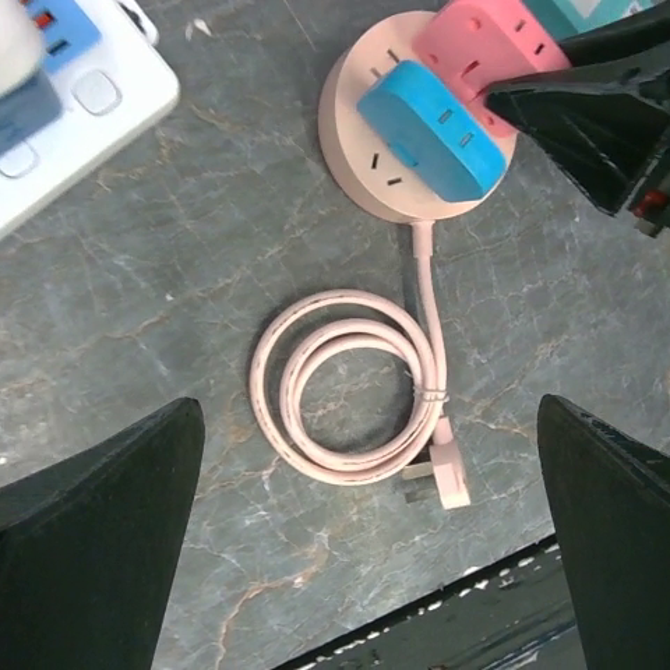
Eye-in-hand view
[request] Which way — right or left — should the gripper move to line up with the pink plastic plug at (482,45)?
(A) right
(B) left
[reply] A
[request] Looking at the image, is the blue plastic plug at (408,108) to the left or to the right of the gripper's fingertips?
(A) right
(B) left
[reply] A
